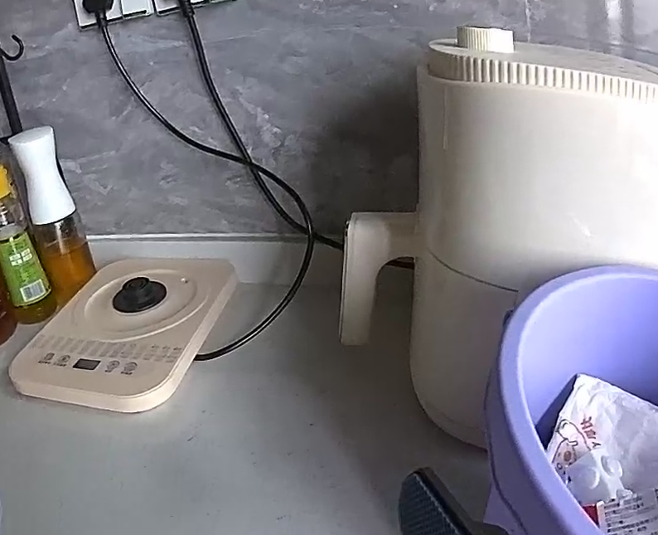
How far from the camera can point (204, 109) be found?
1.592 feet

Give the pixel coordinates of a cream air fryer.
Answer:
(562, 208)

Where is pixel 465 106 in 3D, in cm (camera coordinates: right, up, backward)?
(7.3, 8.2, -24.8)

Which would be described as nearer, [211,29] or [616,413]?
[616,413]

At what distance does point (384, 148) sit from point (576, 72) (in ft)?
0.90

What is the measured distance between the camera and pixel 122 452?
0.34 metres

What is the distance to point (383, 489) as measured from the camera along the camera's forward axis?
12.44 inches

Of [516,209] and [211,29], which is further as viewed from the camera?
[211,29]

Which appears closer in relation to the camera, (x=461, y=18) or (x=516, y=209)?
(x=516, y=209)

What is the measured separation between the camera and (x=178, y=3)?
0.43 m

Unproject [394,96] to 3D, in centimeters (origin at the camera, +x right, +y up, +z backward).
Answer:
(6.7, 15.8, -45.7)

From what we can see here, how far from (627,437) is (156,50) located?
0.50 meters

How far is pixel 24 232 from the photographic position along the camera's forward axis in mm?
477

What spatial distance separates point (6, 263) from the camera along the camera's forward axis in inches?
18.41

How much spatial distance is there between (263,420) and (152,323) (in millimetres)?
148

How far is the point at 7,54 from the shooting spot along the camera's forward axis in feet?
1.42

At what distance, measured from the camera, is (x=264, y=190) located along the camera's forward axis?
51.5 centimetres

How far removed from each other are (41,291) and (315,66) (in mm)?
378
